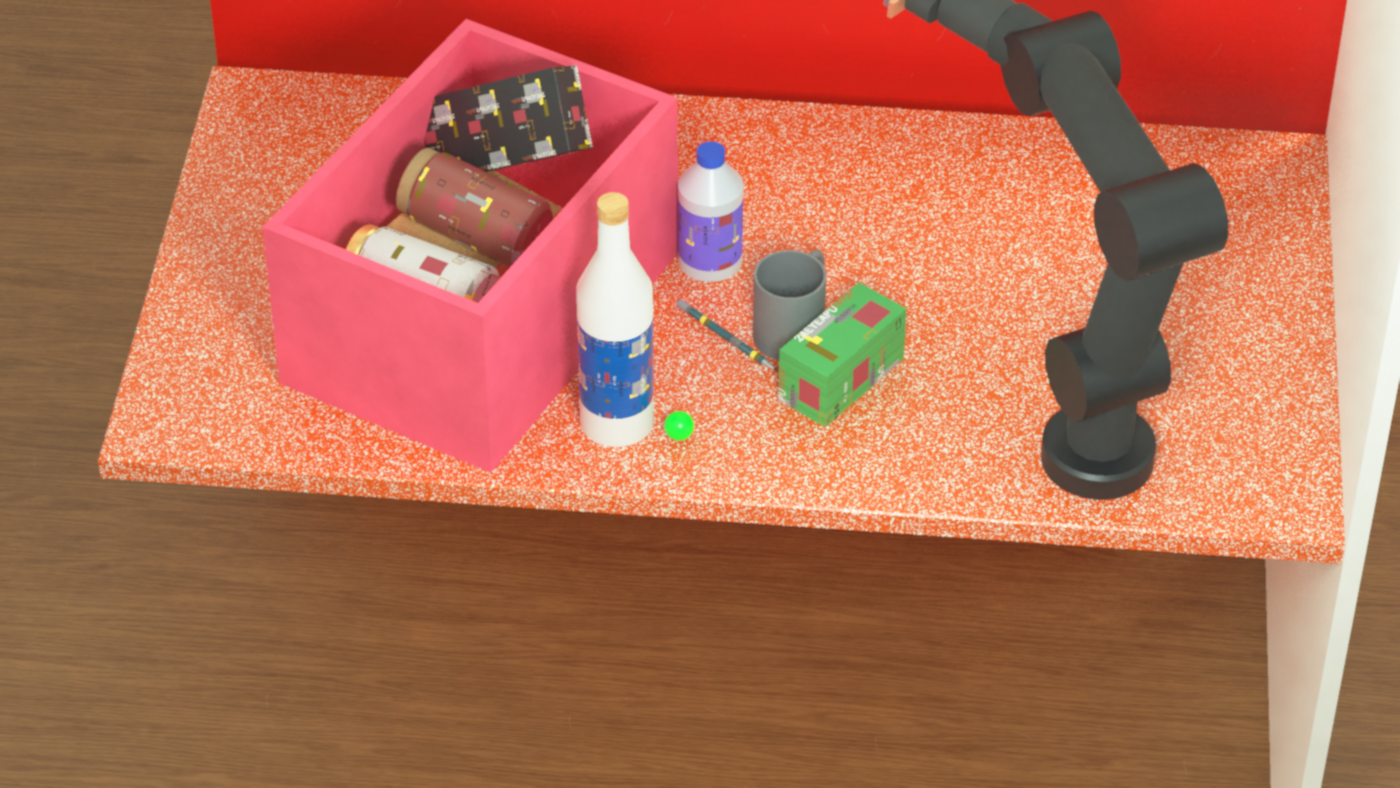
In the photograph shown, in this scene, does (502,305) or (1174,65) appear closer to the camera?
(502,305)

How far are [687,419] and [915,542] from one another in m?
0.84

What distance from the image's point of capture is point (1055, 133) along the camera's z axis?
4.11 meters

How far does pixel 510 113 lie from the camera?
382.3 cm

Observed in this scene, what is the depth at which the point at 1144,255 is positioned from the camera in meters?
3.40

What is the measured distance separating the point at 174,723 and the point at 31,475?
461mm

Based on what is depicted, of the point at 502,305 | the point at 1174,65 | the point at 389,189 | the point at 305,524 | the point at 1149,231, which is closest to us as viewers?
the point at 1149,231

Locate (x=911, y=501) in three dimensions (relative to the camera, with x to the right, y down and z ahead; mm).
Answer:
(214, 109, 3710)

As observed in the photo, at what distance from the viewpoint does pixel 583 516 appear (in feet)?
14.95

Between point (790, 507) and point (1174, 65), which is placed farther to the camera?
point (1174, 65)

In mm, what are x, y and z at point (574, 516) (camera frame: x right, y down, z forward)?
(-156, 152, 4558)

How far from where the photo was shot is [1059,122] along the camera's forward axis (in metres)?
3.68

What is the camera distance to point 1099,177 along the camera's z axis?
352.6 centimetres

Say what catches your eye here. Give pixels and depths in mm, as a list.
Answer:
- bottle (710,216): 3873 mm

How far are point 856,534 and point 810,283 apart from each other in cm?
73.9

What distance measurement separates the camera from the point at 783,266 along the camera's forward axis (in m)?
3.85

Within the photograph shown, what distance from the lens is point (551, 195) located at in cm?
399.6

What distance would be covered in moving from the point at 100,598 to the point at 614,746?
2.195 ft
